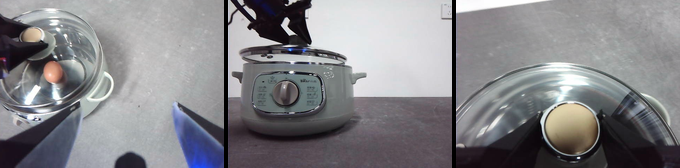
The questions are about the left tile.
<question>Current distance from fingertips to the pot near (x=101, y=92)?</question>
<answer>275 mm</answer>
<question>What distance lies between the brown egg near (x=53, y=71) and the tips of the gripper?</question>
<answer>343 mm</answer>
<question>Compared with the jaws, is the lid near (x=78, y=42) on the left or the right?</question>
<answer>left</answer>
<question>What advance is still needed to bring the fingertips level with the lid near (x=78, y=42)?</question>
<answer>352 mm</answer>
